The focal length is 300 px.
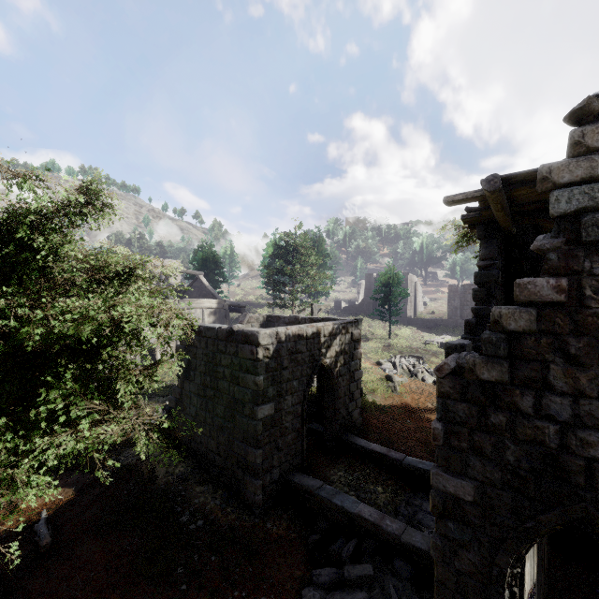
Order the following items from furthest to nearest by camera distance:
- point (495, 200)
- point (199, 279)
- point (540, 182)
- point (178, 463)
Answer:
point (199, 279)
point (178, 463)
point (495, 200)
point (540, 182)

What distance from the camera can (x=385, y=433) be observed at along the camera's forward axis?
12898mm

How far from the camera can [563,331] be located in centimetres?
423

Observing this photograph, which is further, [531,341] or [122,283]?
[122,283]

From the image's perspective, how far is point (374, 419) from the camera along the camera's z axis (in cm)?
1395

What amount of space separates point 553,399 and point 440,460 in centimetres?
208

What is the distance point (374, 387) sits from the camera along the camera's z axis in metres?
17.5

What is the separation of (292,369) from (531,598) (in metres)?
6.70

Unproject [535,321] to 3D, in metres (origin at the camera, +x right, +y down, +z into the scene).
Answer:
(3.48, 0.32, 4.41)

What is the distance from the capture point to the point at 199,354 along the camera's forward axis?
1035 centimetres

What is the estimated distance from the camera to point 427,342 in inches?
1139

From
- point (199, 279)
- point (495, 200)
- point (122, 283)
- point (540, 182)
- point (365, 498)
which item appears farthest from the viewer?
point (199, 279)

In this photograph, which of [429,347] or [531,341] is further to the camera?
[429,347]

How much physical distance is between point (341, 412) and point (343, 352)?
2340 millimetres

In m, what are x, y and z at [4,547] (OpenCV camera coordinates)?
(-7.34, 6.17, 7.44)

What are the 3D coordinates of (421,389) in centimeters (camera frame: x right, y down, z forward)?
(723, 534, 1772)

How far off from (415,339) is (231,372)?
26205 millimetres

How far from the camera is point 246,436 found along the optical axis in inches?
344

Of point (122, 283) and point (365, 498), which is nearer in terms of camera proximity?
point (122, 283)

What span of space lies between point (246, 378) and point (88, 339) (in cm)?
399

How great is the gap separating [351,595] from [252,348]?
5821mm

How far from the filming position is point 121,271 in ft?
21.5

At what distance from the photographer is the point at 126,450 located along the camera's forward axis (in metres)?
11.3
